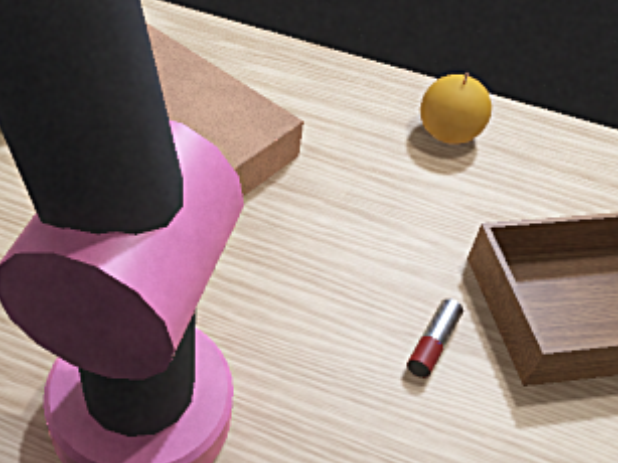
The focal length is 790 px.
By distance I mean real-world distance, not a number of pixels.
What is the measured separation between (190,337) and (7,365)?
17.6cm

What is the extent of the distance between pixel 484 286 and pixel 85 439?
323mm

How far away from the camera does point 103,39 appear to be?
0.283m

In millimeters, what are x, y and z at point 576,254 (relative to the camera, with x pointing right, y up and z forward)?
(219, -19, 660)

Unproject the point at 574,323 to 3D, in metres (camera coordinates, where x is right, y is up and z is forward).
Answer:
(0.201, -0.070, 0.612)

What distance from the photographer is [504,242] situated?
63.4 cm

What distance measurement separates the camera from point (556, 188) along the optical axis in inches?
28.22

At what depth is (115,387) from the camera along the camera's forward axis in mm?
429

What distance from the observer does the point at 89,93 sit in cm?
29.1

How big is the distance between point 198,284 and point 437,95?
0.401 meters

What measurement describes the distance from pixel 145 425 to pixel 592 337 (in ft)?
1.124

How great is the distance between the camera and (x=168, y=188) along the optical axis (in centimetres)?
34.8

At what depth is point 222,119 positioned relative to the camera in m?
0.664

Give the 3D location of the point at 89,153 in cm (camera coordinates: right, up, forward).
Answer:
(-8.7, 3.1, 30.8)

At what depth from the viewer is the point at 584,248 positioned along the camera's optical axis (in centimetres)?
66.3

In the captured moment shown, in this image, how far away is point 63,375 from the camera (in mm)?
492
